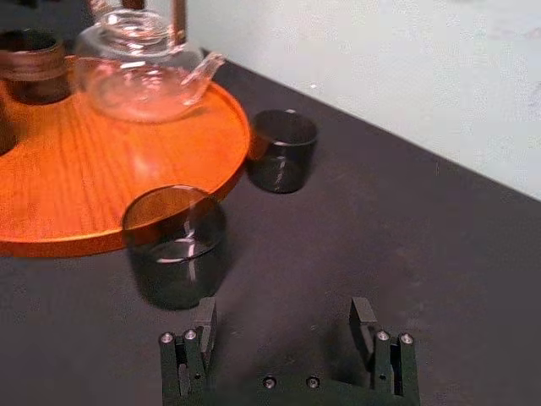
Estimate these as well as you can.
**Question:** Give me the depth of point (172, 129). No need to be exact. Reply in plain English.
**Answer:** I'd estimate 381 millimetres.

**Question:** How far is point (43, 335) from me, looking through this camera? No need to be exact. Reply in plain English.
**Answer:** It's about 205 millimetres away.

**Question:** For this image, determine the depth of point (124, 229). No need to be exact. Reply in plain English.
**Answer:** 199 millimetres, roughly.

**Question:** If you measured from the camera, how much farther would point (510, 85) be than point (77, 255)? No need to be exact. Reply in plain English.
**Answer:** 118 millimetres, approximately.

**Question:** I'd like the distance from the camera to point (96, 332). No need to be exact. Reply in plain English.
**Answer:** I'd estimate 211 millimetres.

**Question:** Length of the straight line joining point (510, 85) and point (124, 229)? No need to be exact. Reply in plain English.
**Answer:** 420 millimetres

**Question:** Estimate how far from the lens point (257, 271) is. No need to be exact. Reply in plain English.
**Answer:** Estimated at 263 millimetres.

